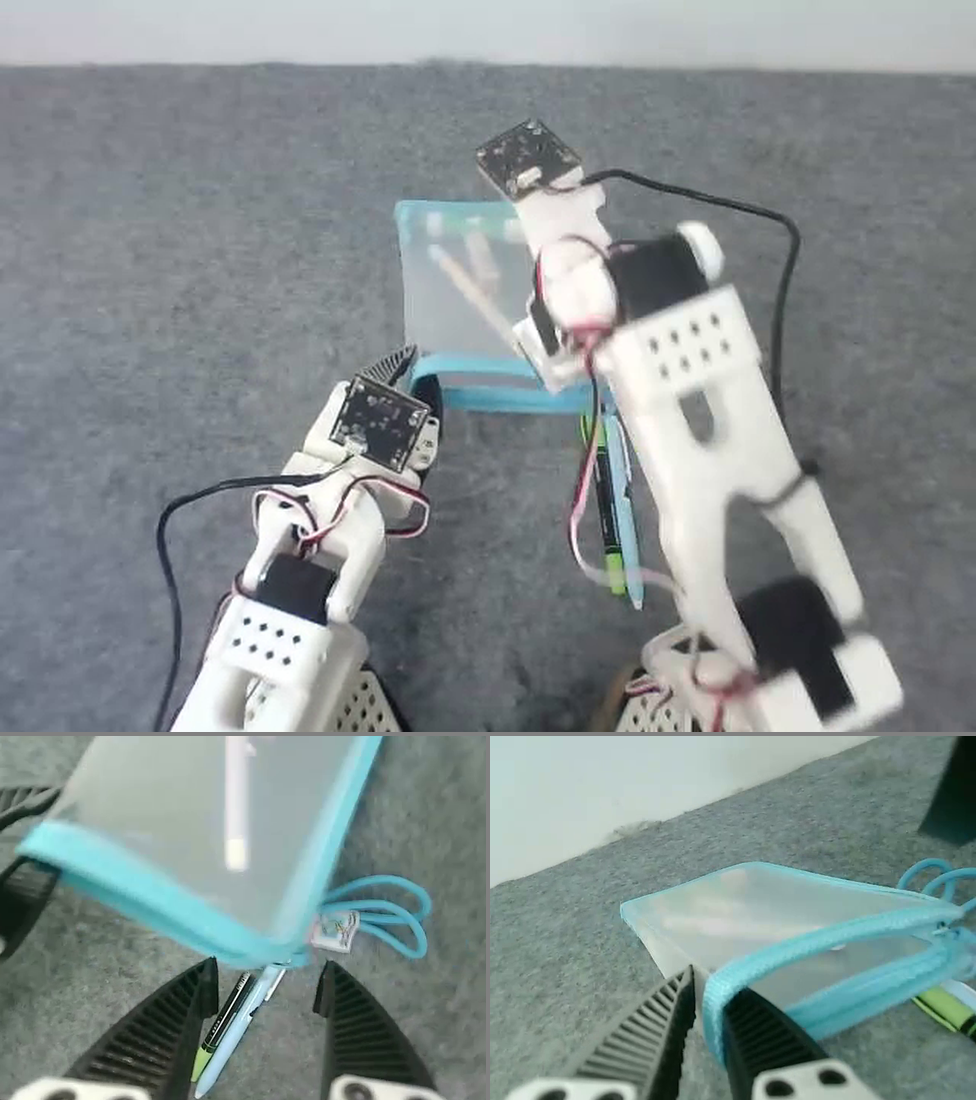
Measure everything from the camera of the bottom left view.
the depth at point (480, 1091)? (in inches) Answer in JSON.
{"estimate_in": 11.0}
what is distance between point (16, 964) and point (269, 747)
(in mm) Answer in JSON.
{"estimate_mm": 218}
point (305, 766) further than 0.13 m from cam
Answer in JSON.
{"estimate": true}
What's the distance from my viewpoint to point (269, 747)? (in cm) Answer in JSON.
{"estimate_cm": 22.2}
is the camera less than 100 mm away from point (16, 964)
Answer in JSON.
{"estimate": false}
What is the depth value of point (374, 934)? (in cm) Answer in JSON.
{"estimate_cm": 25.6}
